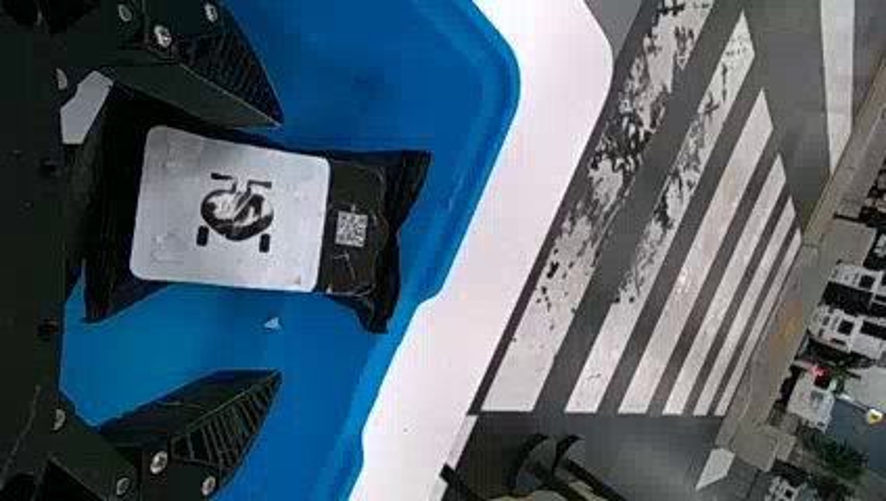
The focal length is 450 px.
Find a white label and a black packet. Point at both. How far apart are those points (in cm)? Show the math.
White label: at (232, 197), depth ≈ 16.4 cm
Black packet: at (377, 178), depth ≈ 19.8 cm
Gap across the image ≈ 4.9 cm
Depth gap = 19.8 − 16.4 = 3.4 cm
Distance = √(gap across the image² + depth gap²) = √(4.9² + 3.4²) = 6.0 cm
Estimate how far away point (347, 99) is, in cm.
23.6
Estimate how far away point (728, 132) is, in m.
2.648
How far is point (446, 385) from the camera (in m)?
0.364
